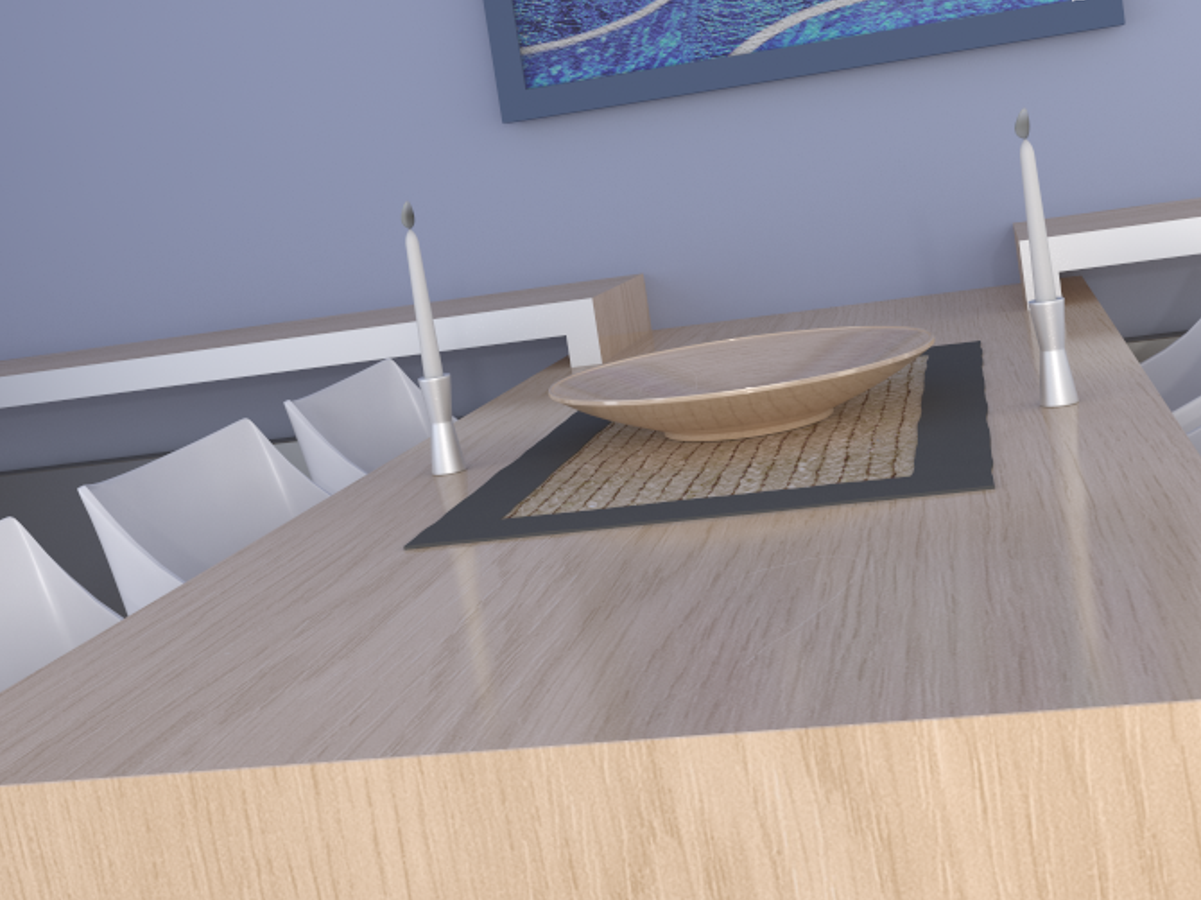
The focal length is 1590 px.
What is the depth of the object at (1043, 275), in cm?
185.0
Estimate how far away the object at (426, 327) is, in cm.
201.2
